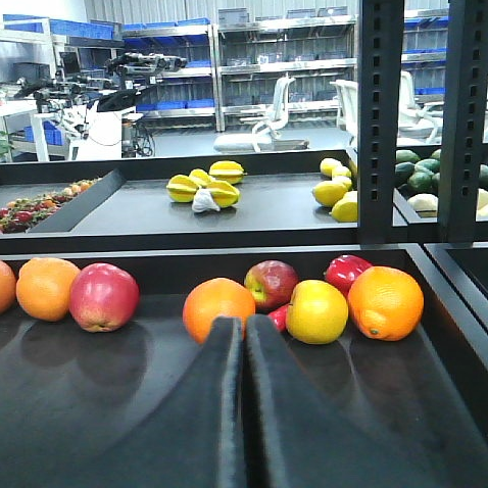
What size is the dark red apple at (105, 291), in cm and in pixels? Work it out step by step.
True size ≈ 9.5 cm
Edge pixels: (87, 330), (118, 267)
Apparent size = √((118 − 87)² + (330 − 267)²) = 70 px
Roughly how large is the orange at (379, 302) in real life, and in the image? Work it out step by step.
True size ≈ 9.3 cm
Edge pixels: (347, 298), (423, 308)
Apparent size = √((423 − 347)² + (308 − 298)²) = 77 px
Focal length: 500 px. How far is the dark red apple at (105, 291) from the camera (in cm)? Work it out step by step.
Depth = focal length × true size ÷ apparent size = 500 × 9.5 ÷ 70 = 67.9 cm
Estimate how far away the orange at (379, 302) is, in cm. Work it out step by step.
Depth = focal length × true size ÷ apparent size = 500 × 9.3 ÷ 77 = 60.4 cm
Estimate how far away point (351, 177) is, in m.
1.356
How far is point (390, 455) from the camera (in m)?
0.065
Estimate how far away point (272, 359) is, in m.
0.094
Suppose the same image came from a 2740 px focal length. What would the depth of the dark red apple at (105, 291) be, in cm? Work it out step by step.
Depth = focal length × true size ÷ apparent size = 2740 × 9.5 ÷ 70 = 371.9 cm
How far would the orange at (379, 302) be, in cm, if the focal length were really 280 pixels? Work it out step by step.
Depth = focal length × true size ÷ apparent size = 280 × 9.3 ÷ 77 = 33.8 cm
